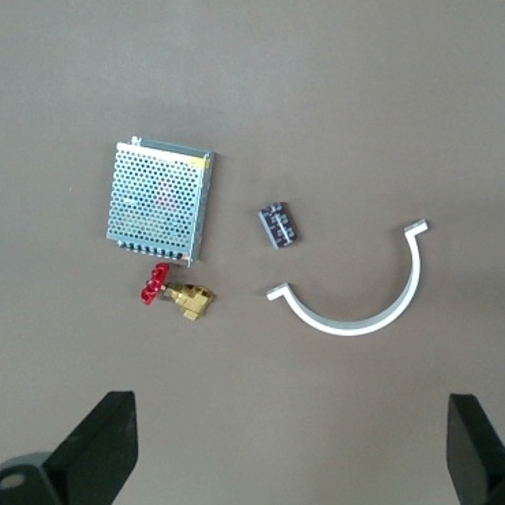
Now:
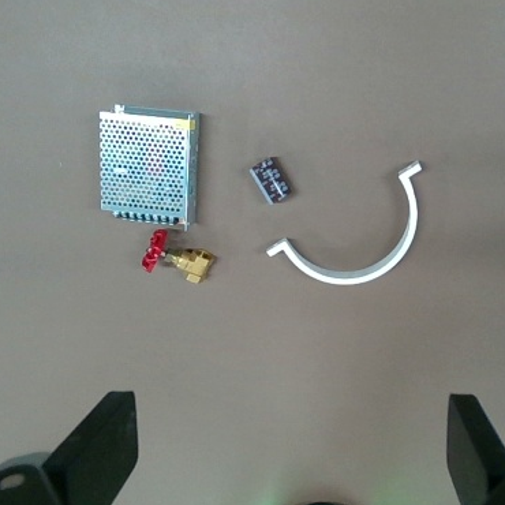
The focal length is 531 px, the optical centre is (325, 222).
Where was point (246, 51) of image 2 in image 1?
[267, 97]
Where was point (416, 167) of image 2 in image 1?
[422, 225]
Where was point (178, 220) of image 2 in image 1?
[181, 255]
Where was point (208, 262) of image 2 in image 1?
[206, 300]
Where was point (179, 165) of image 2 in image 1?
[189, 202]
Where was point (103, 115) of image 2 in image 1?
[120, 146]
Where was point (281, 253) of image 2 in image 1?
[281, 297]
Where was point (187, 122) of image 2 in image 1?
[202, 160]
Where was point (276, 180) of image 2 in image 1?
[283, 226]
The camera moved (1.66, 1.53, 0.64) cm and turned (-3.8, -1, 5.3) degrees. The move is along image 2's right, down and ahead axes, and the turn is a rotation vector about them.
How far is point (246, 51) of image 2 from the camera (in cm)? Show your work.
Match in image 1: (267, 97)
Lens distortion: small
Corrected for the turn = (267, 97) rotated by (3.8, 1, -5.3) degrees = (262, 65)
Shift in x = 262 - 246 = 16 px
Pixels from centre = 262 - 325 = -63 px
Depth = (focal length · move right - pixels from centre · move ahead) / shift = (531 · 1.66 - (-63) · 0.64) / 16 = (881.46 - (-40.32)) / 16 = 921.78 / 16 = 57.6 cm
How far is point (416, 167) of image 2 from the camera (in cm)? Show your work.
Match in image 1: (422, 225)
Lens distortion: small
Corrected for the turn = (422, 225) rotated by (3.8, 1, -5.3) degrees = (430, 180)
Shift in x = 430 - 416 = 14 px
Pixels from centre = 430 - 325 = 105 px
Depth = (focal length · move right - pixels from centre · move ahead) / shift = (531 · 1.66 - 105 · 0.64) / 14 = (881.46 - 67.2) / 14 = 814.26 / 14 = 58.2 cm
